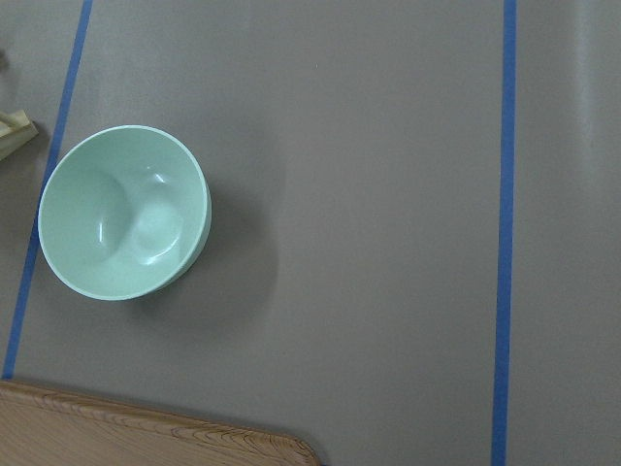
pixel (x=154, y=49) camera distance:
17 inches.
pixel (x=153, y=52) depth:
17 inches.
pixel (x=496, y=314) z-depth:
13 inches.
